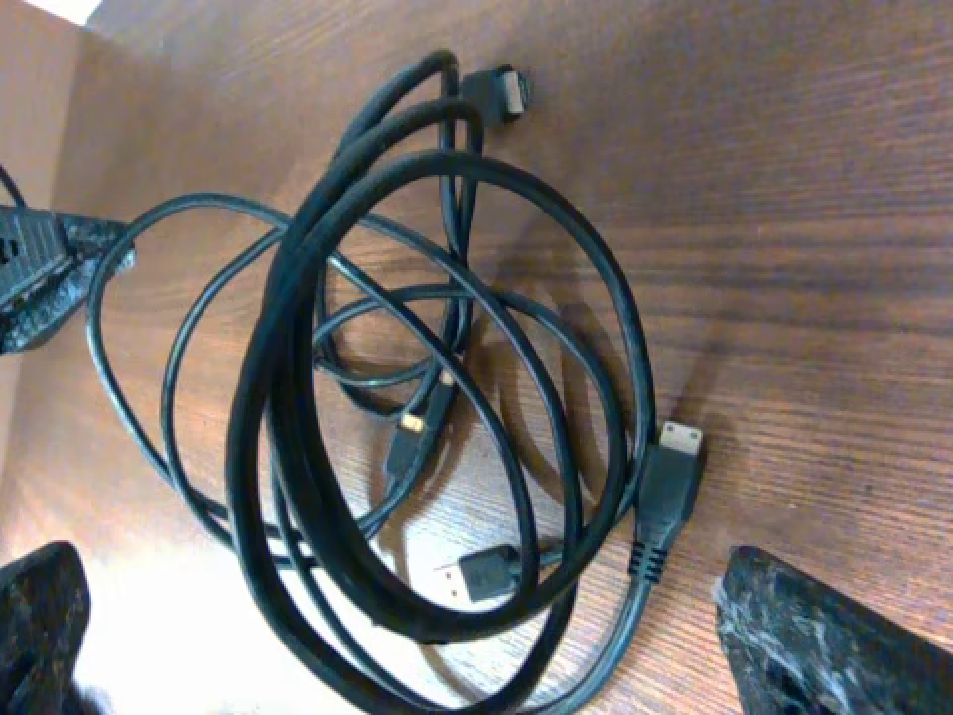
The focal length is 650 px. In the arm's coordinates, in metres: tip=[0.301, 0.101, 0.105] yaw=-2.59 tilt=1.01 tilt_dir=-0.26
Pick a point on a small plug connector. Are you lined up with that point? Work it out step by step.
Small plug connector: pixel (676, 457)
Going straight down, the gripper lands at: (728, 557)
Offset right in the picture ≈ -0.008 m
Offset up in the picture ≈ 0.026 m
Picture right, in the arm's axes = (cos(yaw), sin(yaw)) = (cos(-2.59), sin(-2.59)) = (-0.852, -0.524)
Picture up, in the arm's axes = (-sin(yaw), cos(yaw)) = (0.524, -0.852)
Move = offset right × picture right + offset up × picture up = -0.008 × (-0.852, -0.524) + 0.026 × (0.524, -0.852) = (0.020, -0.018) m
New position = tip + move = (0.301, 0.101) + (0.020, -0.018) = (0.321, 0.083) m
Distance to move = √(0.020² + (-0.018)²) = 0.027 m
Lined up (within 0.02 m)? 0.027 ≥ 0.02, so no
